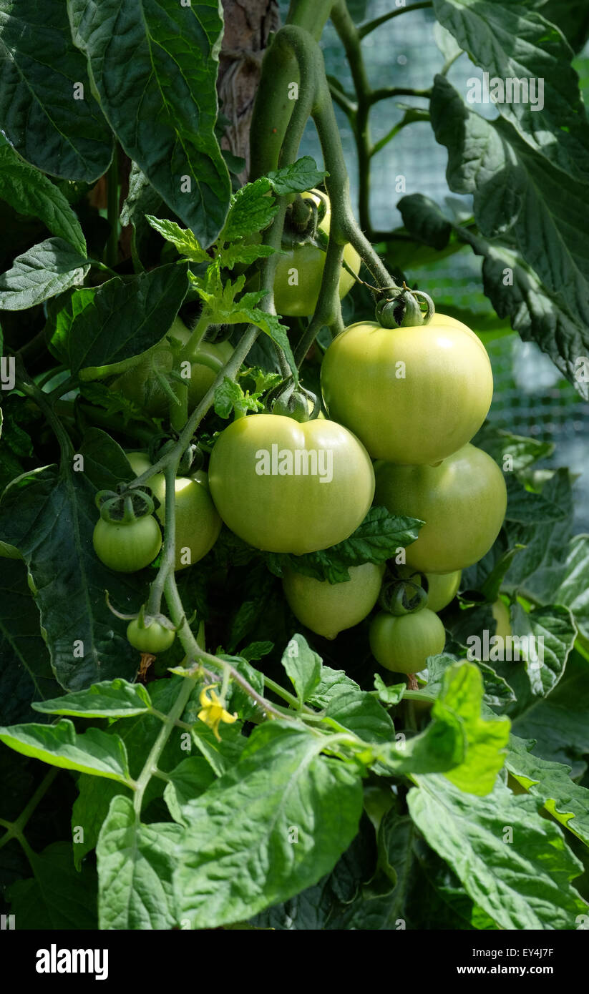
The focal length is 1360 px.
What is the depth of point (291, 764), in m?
0.504
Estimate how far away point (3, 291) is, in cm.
59.4
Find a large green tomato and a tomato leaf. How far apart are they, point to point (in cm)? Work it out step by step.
Large green tomato: pixel (407, 389), depth ≈ 59.2 cm
Tomato leaf: pixel (265, 827), depth ≈ 49.0 cm
Offset in the image plane ≈ 17.6 cm
Depth offset = 59.2 - 49.0 = 10.2 cm
Total distance = √(offset in the image plane² + depth offset²) = √(17.6² + 10.2²) = 20.3 cm
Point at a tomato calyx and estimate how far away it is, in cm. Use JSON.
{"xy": [403, 308], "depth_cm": 62.2}
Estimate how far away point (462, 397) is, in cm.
59.7
